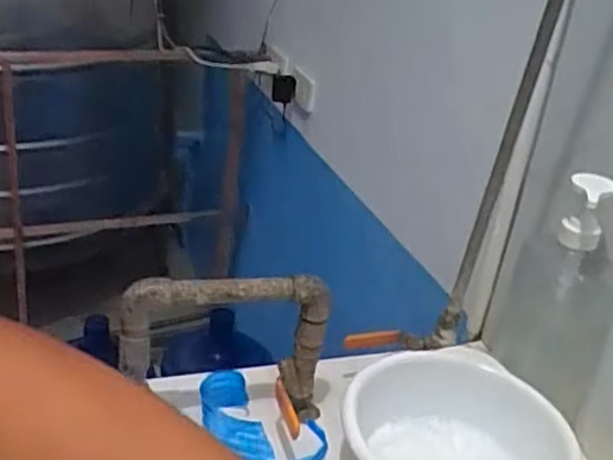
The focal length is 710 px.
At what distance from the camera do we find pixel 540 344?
28.95 inches

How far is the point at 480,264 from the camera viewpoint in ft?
2.80

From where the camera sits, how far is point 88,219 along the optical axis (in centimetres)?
170.4

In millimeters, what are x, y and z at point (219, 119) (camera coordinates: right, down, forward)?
(-209, -268, 1718)

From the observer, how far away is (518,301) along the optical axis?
0.73 m

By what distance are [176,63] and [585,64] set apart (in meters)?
1.02

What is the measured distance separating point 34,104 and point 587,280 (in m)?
1.29

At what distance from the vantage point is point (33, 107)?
5.141 ft

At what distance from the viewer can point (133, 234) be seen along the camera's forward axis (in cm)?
175.8

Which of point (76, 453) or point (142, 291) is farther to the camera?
point (142, 291)

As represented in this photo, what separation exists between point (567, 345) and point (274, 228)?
1.03 m

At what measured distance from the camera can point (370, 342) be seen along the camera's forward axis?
0.75m

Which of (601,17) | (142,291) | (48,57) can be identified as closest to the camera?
(142,291)

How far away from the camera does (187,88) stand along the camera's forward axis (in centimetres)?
162.2

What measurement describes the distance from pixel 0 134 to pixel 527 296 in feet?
4.11

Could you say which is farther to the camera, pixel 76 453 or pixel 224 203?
pixel 224 203

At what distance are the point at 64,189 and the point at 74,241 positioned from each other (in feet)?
0.46

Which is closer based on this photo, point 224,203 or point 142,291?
point 142,291

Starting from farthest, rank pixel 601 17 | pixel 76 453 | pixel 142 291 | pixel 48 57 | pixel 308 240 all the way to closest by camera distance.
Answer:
pixel 308 240 → pixel 48 57 → pixel 601 17 → pixel 142 291 → pixel 76 453

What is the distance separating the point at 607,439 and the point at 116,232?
1.31 metres

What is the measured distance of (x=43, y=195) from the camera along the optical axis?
1638 millimetres

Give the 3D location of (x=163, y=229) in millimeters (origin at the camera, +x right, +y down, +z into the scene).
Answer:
(-358, -2, 1768)

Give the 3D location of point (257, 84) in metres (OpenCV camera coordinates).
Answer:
(-0.105, -0.315, 1.542)
